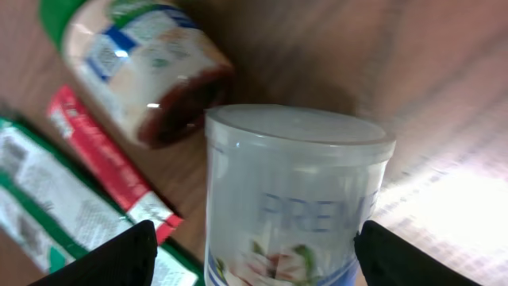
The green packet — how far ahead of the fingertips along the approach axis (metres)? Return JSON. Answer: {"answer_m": 0.107}
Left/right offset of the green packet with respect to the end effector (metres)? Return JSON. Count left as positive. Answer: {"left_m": 0.177}
